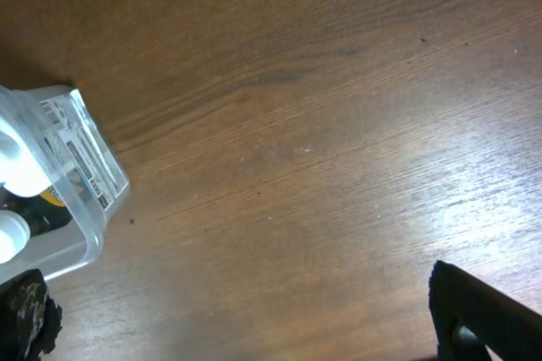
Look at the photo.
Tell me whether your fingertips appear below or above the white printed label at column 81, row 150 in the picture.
Below.
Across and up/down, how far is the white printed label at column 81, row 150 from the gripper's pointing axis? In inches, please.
4.3 in to the left, then 1.6 in down.
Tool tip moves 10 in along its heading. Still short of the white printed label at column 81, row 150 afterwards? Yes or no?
No.
